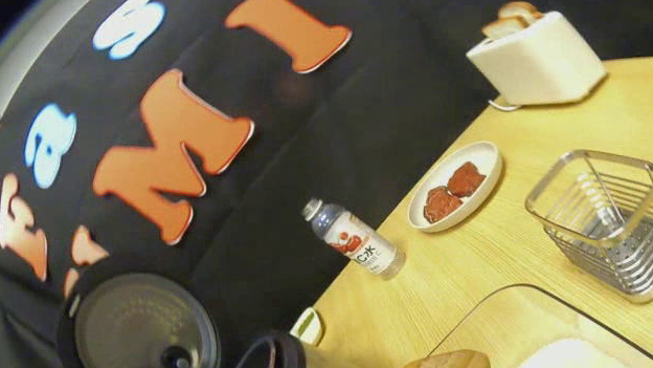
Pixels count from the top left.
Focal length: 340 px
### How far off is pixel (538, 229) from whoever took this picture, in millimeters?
The depth is 349 millimeters.

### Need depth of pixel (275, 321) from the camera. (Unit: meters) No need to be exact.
The camera is 0.86 meters from pixel (275, 321).

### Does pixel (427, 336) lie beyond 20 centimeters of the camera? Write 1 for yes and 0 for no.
1

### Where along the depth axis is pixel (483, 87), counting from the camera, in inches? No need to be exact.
About 31 inches from the camera.

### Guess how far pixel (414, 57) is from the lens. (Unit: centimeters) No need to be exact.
That's 76 centimeters.

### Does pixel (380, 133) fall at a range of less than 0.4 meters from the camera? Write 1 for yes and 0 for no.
0

